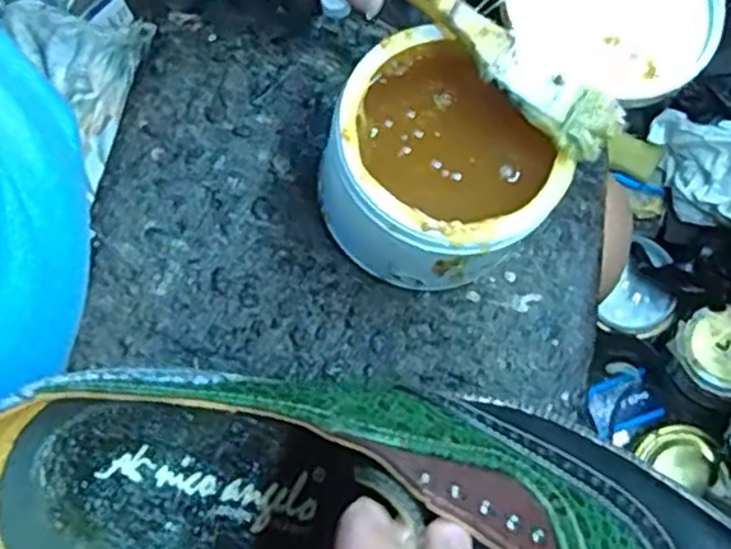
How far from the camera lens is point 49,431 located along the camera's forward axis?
290 mm

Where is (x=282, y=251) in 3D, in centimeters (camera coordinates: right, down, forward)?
(-4.0, -1.3, 39.9)

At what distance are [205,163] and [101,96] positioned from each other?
6.9 centimetres

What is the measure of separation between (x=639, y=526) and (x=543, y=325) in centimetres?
14.2

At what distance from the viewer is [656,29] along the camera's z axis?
0.370m

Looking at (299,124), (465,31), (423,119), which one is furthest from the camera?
(299,124)

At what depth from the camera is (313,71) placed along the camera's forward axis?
42.7 centimetres

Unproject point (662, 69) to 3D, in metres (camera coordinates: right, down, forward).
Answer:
(0.144, -0.099, 0.366)

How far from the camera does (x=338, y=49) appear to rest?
42.7cm

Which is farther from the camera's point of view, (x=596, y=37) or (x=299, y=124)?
(x=299, y=124)

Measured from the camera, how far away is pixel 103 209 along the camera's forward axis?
395 mm

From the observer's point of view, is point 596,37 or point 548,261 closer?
point 596,37

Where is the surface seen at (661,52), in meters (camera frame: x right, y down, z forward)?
(0.144, -0.108, 0.368)

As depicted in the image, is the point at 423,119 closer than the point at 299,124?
Yes

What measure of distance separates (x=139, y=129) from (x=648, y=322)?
567 millimetres

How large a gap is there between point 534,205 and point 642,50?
4.20 inches

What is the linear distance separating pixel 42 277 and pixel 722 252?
0.636m

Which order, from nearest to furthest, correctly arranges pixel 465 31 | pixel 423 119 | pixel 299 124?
1. pixel 465 31
2. pixel 423 119
3. pixel 299 124

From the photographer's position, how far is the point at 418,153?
36.2cm

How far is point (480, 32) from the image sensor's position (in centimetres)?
33.1

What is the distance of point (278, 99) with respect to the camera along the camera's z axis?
420 millimetres

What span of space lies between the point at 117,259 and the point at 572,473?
0.227 meters

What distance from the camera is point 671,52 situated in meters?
0.368
